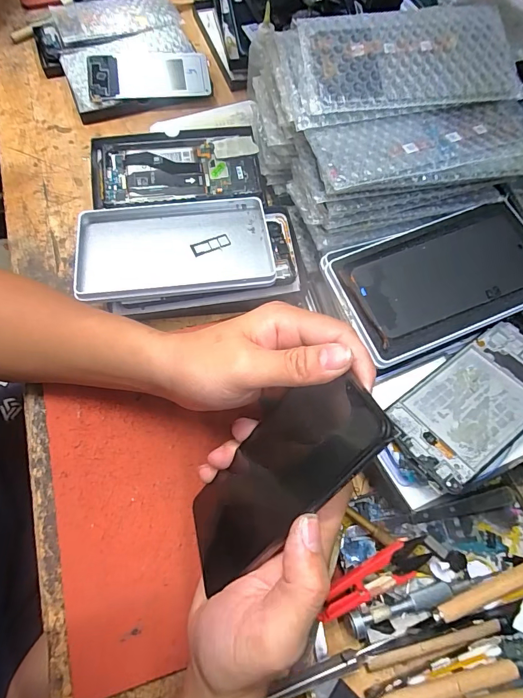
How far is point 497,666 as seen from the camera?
290 mm

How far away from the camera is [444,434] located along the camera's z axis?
0.301 meters

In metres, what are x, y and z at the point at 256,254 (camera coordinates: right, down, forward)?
(-0.006, -0.094, 0.380)

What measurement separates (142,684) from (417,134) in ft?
1.509

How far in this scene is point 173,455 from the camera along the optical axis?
327 mm

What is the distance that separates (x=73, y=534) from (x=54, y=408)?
0.104 meters

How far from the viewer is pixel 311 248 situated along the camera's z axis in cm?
40.9

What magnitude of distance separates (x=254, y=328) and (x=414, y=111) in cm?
24.1

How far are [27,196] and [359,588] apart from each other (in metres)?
0.493

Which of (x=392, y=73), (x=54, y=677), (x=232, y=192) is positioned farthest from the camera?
(x=232, y=192)

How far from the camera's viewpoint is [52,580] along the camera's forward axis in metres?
0.285

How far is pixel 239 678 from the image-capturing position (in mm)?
189

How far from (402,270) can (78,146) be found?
15.79 inches

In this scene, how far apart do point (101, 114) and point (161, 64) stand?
0.112 meters

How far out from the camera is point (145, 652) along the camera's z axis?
27.3cm

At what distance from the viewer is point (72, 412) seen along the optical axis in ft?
1.078

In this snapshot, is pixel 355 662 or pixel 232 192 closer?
pixel 355 662

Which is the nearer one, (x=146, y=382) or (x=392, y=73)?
(x=146, y=382)

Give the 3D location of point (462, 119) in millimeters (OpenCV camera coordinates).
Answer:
(163, -189, 328)

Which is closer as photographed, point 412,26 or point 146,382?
point 146,382

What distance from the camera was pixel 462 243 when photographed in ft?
1.169

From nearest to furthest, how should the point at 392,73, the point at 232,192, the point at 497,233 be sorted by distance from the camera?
the point at 392,73 < the point at 497,233 < the point at 232,192

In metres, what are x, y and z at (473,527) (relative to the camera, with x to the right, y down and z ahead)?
(0.167, 0.141, 0.328)
